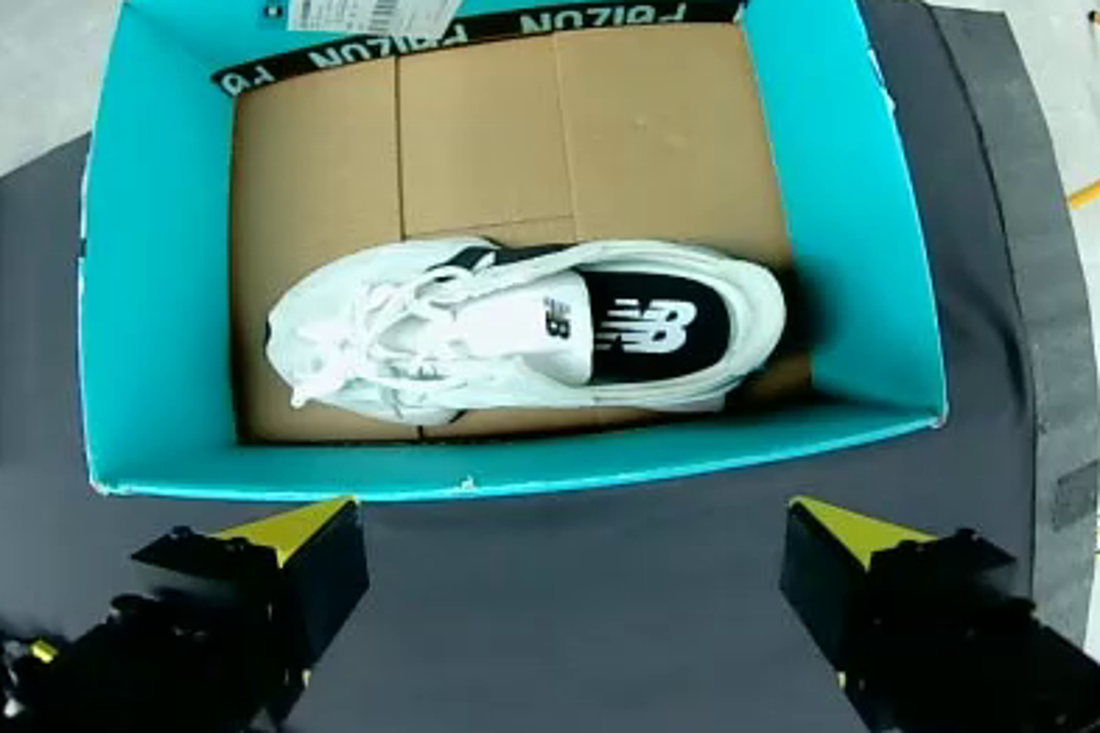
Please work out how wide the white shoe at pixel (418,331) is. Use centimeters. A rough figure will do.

8 centimeters

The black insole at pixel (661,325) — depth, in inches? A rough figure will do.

13 inches

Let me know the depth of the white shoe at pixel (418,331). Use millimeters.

289 millimeters

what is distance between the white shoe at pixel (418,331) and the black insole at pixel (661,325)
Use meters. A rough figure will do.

0.13 meters

